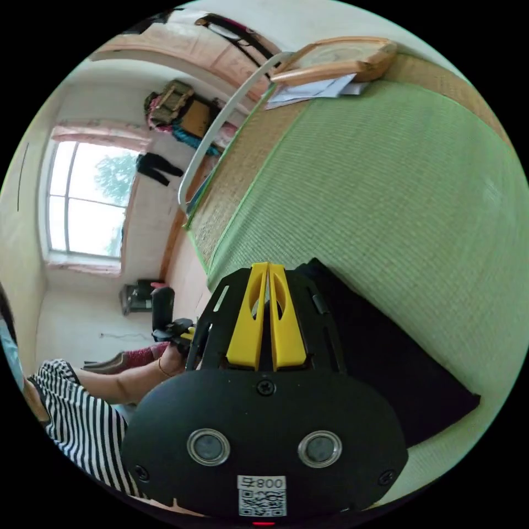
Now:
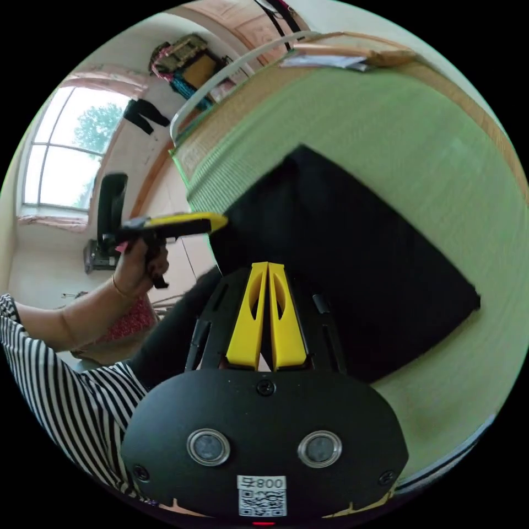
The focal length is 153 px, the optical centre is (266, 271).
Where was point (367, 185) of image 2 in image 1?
[381, 308]
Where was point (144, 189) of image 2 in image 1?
[172, 237]
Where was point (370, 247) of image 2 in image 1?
[374, 378]
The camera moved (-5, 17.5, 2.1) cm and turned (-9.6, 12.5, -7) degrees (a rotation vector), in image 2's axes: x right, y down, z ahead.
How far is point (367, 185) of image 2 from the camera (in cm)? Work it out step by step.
In image 1: (381, 308)
Lens distortion: too large to triangulate
Estimated depth: about 19.5 cm
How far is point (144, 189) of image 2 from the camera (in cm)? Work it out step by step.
In image 1: (172, 237)
Lens distortion: too large to triangulate
Estimated depth: about 226.3 cm
